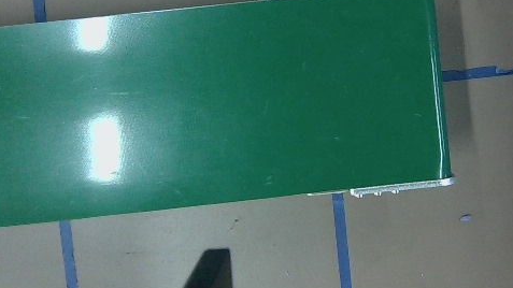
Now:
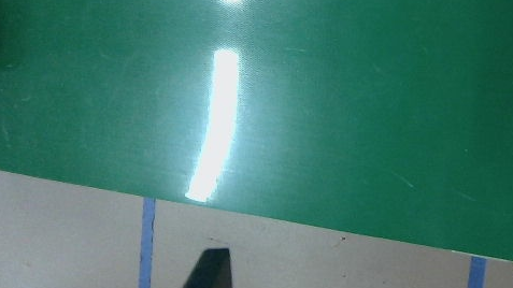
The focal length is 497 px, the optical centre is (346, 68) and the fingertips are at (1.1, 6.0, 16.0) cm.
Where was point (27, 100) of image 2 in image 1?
out of view
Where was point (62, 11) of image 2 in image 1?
out of view
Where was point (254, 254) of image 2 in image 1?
[166, 254]
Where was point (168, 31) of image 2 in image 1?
[46, 89]
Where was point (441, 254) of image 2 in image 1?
[310, 208]
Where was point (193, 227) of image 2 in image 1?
[109, 247]
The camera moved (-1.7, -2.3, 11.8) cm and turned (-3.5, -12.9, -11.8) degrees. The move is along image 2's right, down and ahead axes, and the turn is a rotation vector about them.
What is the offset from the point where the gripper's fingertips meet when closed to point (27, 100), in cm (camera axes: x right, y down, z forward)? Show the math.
Same point in image 1: out of view, so can't triangulate
Depth ≈ 31.1 cm
Right of the camera = (x − centre x) × depth / focal length = (27 − 346) × 31.1 / 497 = -20.0 cm
Down from the camera = (y − centre y) × depth / focal length = (100 − 68) × 31.1 / 497 = 2.0 cm
Offset = (right, down, depth) − fingertips = (-20.0, 2.0, 31.1) − (1.1, 6.0, 16.0) = (-21.1, -4.0, 15.1) cm
Would closing now pinch that exact spot? no
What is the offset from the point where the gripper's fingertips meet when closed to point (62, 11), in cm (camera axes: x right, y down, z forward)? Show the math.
Same point in image 1: out of view, so can't triangulate
Depth ≈ 30.2 cm
Right of the camera = (x − centre x) × depth / focal length = (62 − 346) × 30.2 / 497 = -17.3 cm
Down from the camera = (y − centre y) × depth / focal length = (11 − 68) × 30.2 / 497 = -3.5 cm
Offset = (right, down, depth) − fingertips = (-17.3, -3.5, 30.2) − (1.1, 6.0, 16.0) = (-18.4, -9.5, 14.2) cm
Would closing now pinch that exact spot? no
